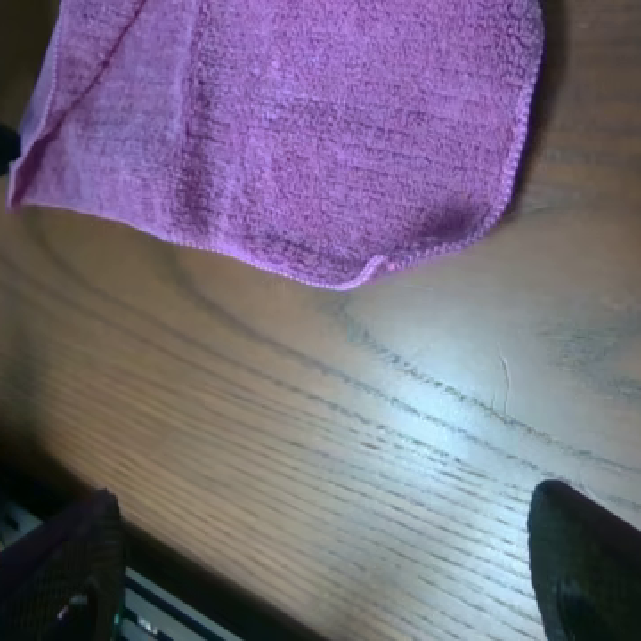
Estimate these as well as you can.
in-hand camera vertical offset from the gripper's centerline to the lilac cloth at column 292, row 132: Up 4.3 cm
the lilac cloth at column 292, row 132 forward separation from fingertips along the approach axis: 16.3 cm
